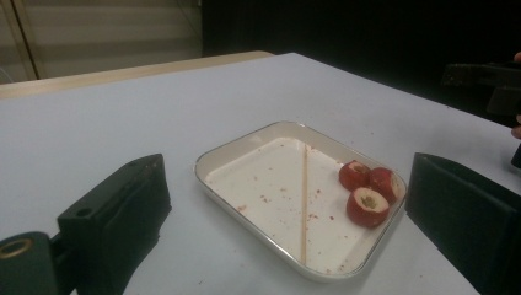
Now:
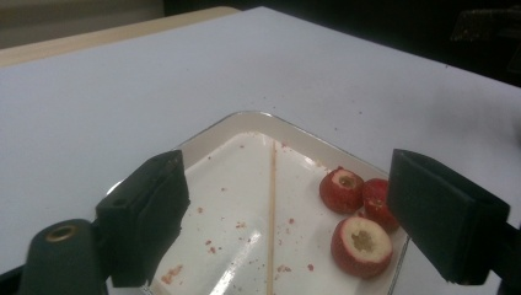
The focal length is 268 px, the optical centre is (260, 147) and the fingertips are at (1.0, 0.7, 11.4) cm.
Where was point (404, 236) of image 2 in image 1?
[399, 204]
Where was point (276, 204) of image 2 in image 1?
[308, 181]
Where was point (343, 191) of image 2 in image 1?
[356, 173]
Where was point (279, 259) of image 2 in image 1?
[310, 211]
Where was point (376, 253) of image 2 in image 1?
[377, 208]
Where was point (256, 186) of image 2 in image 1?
[293, 169]
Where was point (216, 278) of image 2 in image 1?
[269, 215]
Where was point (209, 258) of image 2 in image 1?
[263, 204]
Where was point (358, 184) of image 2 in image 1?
[366, 171]
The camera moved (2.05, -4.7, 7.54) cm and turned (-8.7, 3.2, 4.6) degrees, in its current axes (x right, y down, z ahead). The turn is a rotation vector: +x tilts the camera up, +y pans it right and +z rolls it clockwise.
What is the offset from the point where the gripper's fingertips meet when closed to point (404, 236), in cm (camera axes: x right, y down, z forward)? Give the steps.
Match in image 1: (399, 204)
Lens distortion: small
Corrected for the turn = (399, 204) rotated by (8.7, -3.2, -4.6) degrees = (381, 151)
Shift in y = 151 − 236 = -85 px
Pixels from centre = 151 − 147 = 4 px
Depth = (focal length × move down − pixels from centre × move ahead) ÷ shift = (268 × (-4.7) − 4 × 7.54) ÷ (-85) = (-1259.6 − 30.16) ÷ (-85) = -1289.76 ÷ (-85) = 15.2 cm
Right of the camera = (x − centre x) × depth ÷ focal length = (404 − 260) × 15.2 ÷ 268 = 8.2 cm
Down from the camera = (y − centre y) × depth ÷ focal length = (236 − 147) × 15.2 ÷ 268 = 5.0 cm
From the fingertips = (right, down, depth) − fingertips = (8.2, 5.0, 15.2) − (1.0, 0.7, 11.4) = (7.2, 4.3, 3.8) cm
Is that point where the fingertips would close? no
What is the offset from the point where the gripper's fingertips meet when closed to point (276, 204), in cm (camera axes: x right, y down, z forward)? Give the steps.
Match in image 1: (308, 181)
Lens distortion: small
Corrected for the turn = (308, 181) rotated by (8.7, -3.2, -4.6) degrees = (293, 137)
Shift in y = 137 − 204 = -67 px
Pixels from centre = 137 − 147 = -10 px
Depth = (focal length × move down − pixels from centre × move ahead) ÷ shift = (268 × (-4.7) − (-10) × 7.54) ÷ (-67) = (-1259.6 − (-75.4)) ÷ (-67) = -1184.2 ÷ (-67) = 17.7 cm
Right of the camera = (x − centre x) × depth ÷ focal length = (276 − 260) × 17.7 ÷ 268 = 1.1 cm
Down from the camera = (y − centre y) × depth ÷ focal length = (204 − 147) × 17.7 ÷ 268 = 3.8 cm
From the fingertips = (right, down, depth) − fingertips = (1.1, 3.8, 17.7) − (1.0, 0.7, 11.4) = (0.1, 3.1, 6.3) cm
Is that point where the fingertips would close? no
